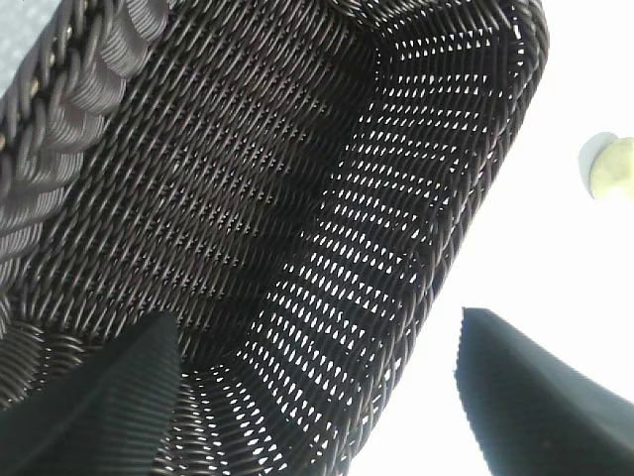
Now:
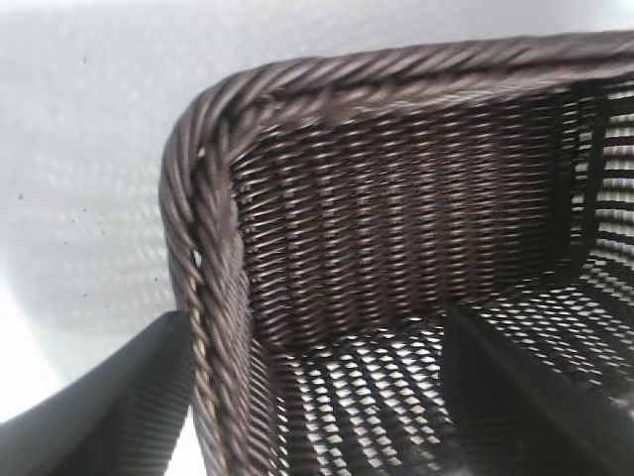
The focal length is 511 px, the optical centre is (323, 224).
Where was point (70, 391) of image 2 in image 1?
on the gripper
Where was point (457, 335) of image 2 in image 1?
on the gripper
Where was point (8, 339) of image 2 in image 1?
out of view
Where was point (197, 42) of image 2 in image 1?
out of view
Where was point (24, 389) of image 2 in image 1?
out of view
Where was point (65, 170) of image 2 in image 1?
out of view
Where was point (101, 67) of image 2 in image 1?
out of view
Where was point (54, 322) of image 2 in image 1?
out of view
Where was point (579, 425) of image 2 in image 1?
on the gripper
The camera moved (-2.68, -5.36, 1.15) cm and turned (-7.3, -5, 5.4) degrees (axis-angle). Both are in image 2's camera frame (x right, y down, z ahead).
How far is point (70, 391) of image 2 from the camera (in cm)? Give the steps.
Same point in image 1: it moves with the camera, so can't triangulate
Depth ≈ 7.8 cm
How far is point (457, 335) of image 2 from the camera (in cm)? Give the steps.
Same point in image 1: it moves with the camera, so can't triangulate
Depth ≈ 11.6 cm
